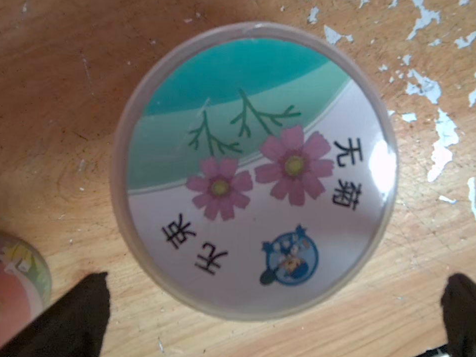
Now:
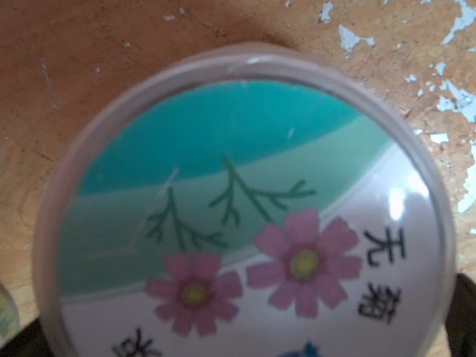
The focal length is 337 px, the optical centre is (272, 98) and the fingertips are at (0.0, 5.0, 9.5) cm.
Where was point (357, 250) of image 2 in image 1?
[329, 154]
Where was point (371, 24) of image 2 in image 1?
[349, 24]
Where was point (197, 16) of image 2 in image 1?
[210, 19]
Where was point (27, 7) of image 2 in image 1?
[73, 12]
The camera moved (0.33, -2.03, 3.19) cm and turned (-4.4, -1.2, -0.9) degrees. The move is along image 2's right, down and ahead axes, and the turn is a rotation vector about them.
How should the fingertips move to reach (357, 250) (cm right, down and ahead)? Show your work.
In image 1: (329, 154)
Lens distortion: small
Without the rotation = (329, 154) rotated by (4.4, 1.2, 0.9) degrees = (335, 129)
Parallax in y = 129 - 250 = -121 px
Pixels from centre = 129 - 98 = 31 px
Depth = (focal length * move down - pixels from centre * move ahead) / parallax = (337 * (-2.03) - 31 * 3.19) / (-121) = (-684.11 - 98.89) / (-121) = -783 / (-121) = 6.5 cm
Right of the camera: about 1.6 cm
Down from the camera: about 2.7 cm
From the fingertips = (right, down, depth) - fingertips = (1.6, 2.7, 6.5) - (0.0, 5.0, 9.5) = (1.6, -2.3, -3.0) cm
Is that point where the fingertips would close? no
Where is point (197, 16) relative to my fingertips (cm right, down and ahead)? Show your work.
In image 1: (210, 19)
Lens distortion: small
Without the rotation = (210, 19) rotated by (4.4, 1.2, 0.9) degrees = (217, -9)
Parallax in y = -9 - 16 = -25 px
Pixels from centre = -9 - 98 = -107 px
Depth = (focal length * move down - pixels from centre * move ahead) / parallax = (337 * (-2.03) - (-107) * 3.19) / (-25) = (-684.11 - (-341.33)) / (-25) = -342.78 / (-25) = 13.7 cm
Right of the camera = (x - centre x) * depth / focal length = (197 - 272) * 13.7 / 337 = -3.0 cm
Down from the camera = (y - centre y) * depth / focal length = (16 - 98) * 13.7 / 337 = -3.3 cm
From the fingertips = (right, down, depth) - fingertips = (-3.0, -3.3, 13.7) - (0.0, 5.0, 9.5) = (-3.0, -8.3, 4.2) cm
Is that point where the fingertips would close? no
